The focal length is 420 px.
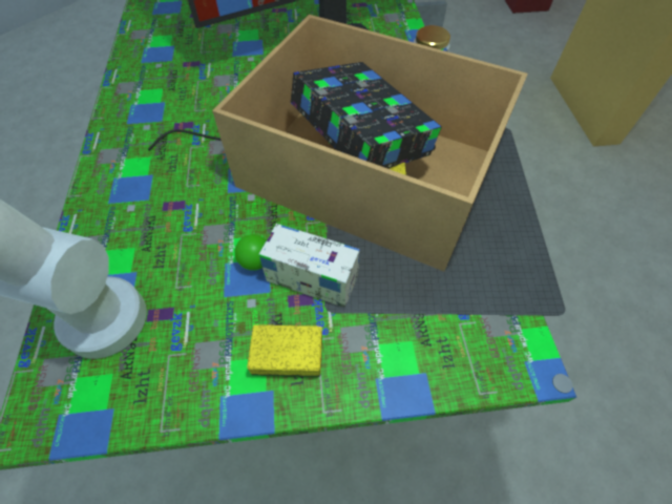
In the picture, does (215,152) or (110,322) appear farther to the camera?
(215,152)

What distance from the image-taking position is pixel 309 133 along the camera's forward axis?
0.848 meters

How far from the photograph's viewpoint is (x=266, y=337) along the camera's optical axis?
58.6cm

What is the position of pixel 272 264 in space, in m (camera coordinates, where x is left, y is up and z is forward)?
(0.092, -0.017, 0.613)

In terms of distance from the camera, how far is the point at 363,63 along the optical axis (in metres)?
0.767

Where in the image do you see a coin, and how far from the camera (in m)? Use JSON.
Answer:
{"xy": [562, 383], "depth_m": 0.578}

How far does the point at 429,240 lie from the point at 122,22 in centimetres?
99.9

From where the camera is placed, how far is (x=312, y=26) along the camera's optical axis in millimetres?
787

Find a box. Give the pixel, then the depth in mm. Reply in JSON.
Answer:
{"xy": [363, 114], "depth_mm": 652}

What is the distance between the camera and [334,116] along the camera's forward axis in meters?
0.648

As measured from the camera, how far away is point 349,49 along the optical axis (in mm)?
788

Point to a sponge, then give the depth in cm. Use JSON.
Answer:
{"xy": [286, 351], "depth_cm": 57.5}

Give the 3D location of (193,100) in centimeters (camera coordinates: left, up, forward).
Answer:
(30.6, 32.7, 91.3)

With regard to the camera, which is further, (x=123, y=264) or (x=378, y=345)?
(x=123, y=264)

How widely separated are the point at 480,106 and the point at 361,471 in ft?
3.385

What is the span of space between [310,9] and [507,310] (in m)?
0.921

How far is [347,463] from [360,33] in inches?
44.14

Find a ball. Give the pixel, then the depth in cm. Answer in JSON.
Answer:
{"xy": [250, 251], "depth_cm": 63.7}

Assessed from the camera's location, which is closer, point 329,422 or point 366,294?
point 329,422

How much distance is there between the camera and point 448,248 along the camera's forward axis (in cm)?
62.5

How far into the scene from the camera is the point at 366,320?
63.2 cm
